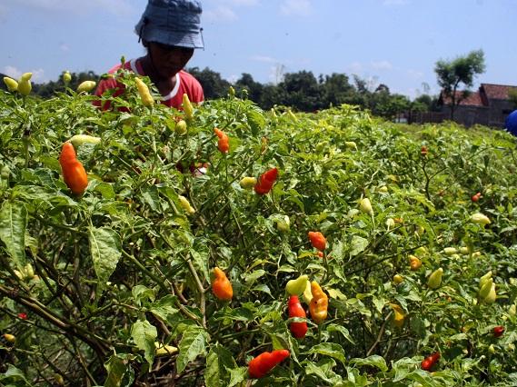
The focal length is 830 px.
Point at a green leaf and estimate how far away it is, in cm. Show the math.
Location: (104, 252)
Edges: (103, 228), (105, 282)
Apparent span = sqrt((105 - 103)^2 + (282 - 228)^2) = 54 px
Physical span ≈ 4.7 cm
Depth = focal length * physical span / apparent span = 830 * 4.7 / 54 = 72.2 cm
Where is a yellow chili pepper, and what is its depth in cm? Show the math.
Location: (318, 303)
Edges: (316, 282), (319, 323)
Apparent span = sqrt((319 - 316)^2 + (323 - 282)^2) = 41 px
Physical span ≈ 4.5 cm
Depth = focal length * physical span / apparent span = 830 * 4.5 / 41 = 91.1 cm
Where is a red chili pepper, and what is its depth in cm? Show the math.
Location: (265, 362)
Edges: (248, 373), (286, 350)
Apparent span = sqrt((286 - 248)^2 + (373 - 350)^2) = 44 px
Physical span ≈ 4.2 cm
Depth = focal length * physical span / apparent span = 830 * 4.2 / 44 = 79.2 cm
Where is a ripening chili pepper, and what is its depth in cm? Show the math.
Location: (73, 170)
Edges: (64, 143), (81, 194)
Apparent span = sqrt((81 - 64)^2 + (194 - 143)^2) = 54 px
Physical span ≈ 5.0 cm
Depth = focal length * physical span / apparent span = 830 * 5.0 / 54 = 76.9 cm
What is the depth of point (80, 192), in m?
0.767
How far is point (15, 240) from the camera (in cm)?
67.3
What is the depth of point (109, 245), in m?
0.728
